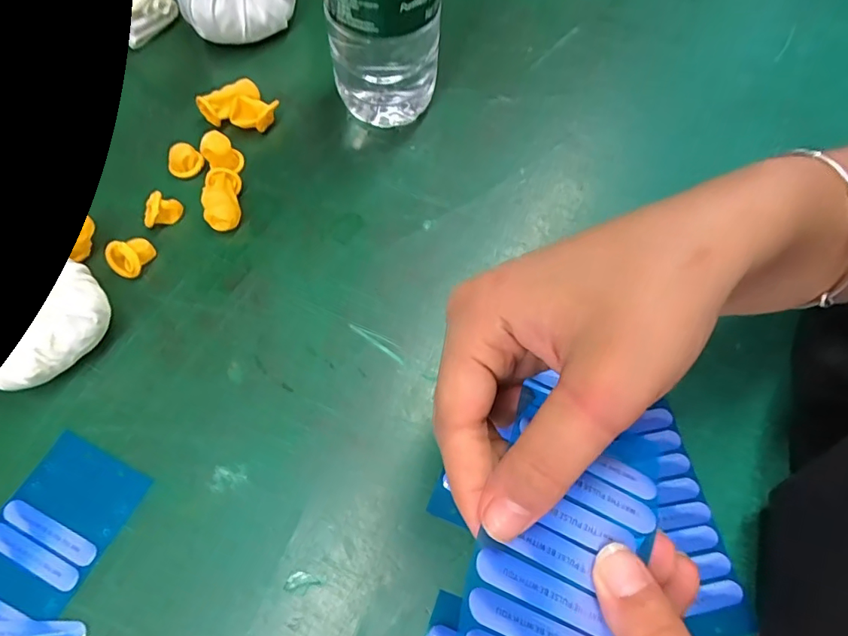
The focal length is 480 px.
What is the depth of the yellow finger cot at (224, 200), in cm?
28.5
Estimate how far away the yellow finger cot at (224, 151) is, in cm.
29.3
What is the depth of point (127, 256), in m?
0.264
